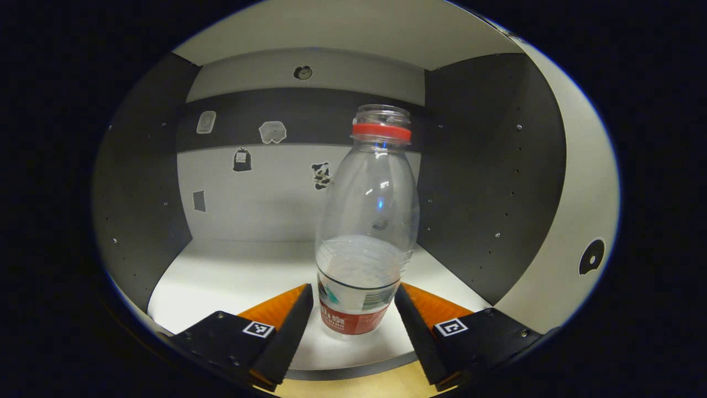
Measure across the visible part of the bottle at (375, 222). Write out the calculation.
True size ≈ 5.7 cm
Edges: (324, 208), (417, 235)
Size in pixels = √((417 - 324)² + (235 - 208)²) = 97 px
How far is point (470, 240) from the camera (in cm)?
21.9
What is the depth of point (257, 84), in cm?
21.1
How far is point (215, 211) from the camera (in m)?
0.27
